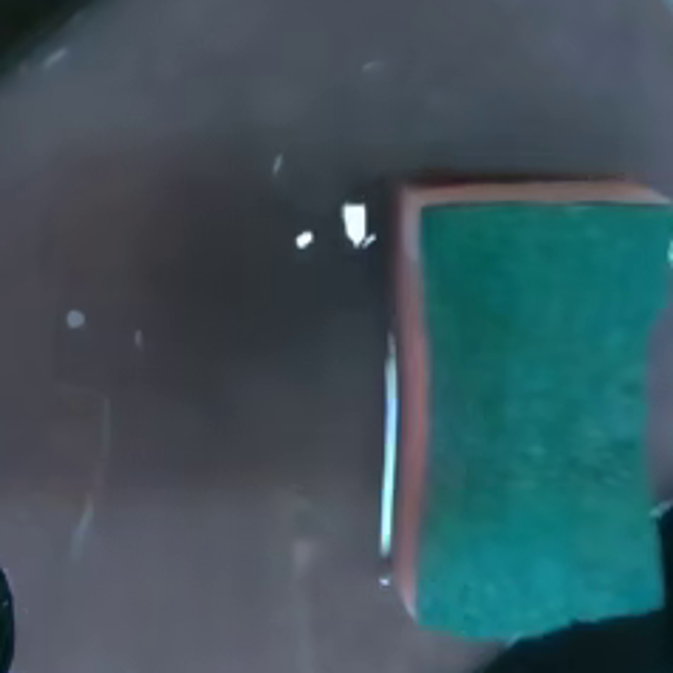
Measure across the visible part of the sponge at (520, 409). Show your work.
Physical span: about 5.4 cm
Edge pixels: (395, 403), (646, 415)
Span in the image = sqrt((646 - 395)^2 + (415 - 403)^2) = 251 px
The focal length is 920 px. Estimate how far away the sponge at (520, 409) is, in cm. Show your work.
Distance from the camera = focal length * physical span / span in the image = 920 * 5.4 / 251 = 19.8 cm
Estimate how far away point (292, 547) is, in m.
0.207
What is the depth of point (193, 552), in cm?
20.2
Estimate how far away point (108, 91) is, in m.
0.181
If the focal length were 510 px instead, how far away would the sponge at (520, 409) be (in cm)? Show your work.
Distance from the camera = focal length * physical span / span in the image = 510 * 5.4 / 251 = 11.0 cm
